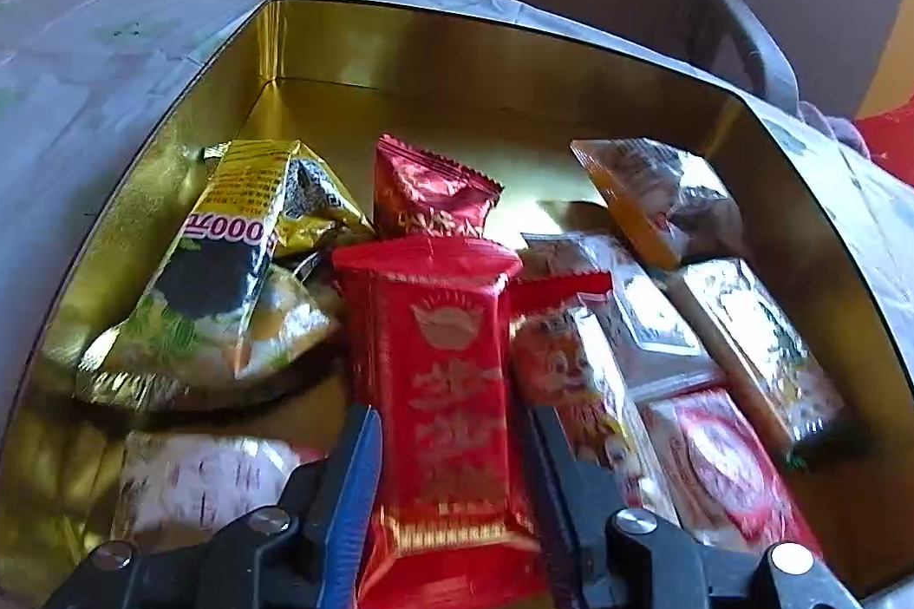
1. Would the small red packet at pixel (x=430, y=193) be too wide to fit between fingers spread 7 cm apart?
No.
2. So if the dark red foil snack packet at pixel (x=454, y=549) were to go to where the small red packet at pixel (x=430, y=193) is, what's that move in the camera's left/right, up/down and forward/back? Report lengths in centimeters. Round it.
Left by 1 cm, up by 10 cm, forward by 6 cm.
